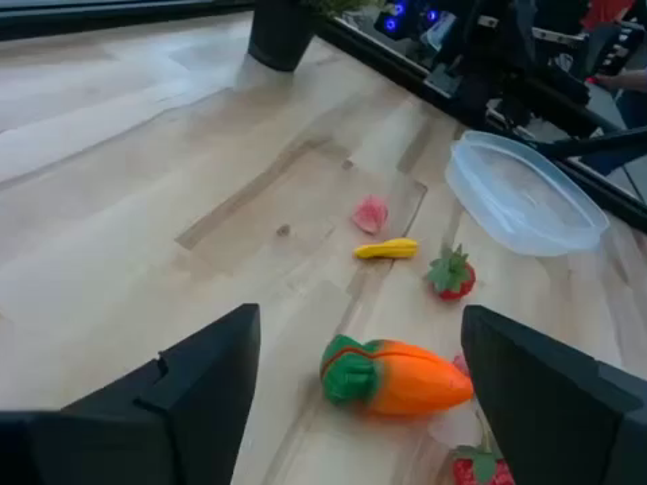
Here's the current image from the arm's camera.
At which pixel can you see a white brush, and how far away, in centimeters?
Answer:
I don't see the white brush anywhere in the frame.
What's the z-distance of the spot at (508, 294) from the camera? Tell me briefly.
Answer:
39.6 centimeters.
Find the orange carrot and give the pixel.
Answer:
(398, 377)
